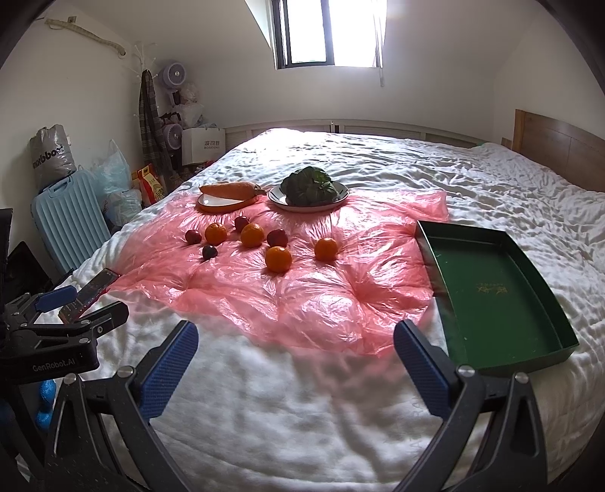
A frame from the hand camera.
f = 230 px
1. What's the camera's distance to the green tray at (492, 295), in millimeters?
Roughly 249 mm from the viewpoint.
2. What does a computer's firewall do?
A firewall monitors network traffic and blocks connections that break its security rules.
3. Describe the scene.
A bed with rumpled white bedding has a crinkled pink plastic sheet spread on it, holding plates, vegetables and small round fruits. A green tray sits to the right, and black gripper jaws with blue pads reach in from the bottom. Behind the bed are a window, a blue suitcase and some bags.
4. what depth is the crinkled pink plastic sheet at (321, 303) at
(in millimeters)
About 254 mm.
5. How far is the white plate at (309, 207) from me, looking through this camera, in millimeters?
The depth is 479 mm.
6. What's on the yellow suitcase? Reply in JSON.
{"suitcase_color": "light blue, not yellow", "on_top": "a grey bag"}
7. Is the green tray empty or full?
The green tray is empty.
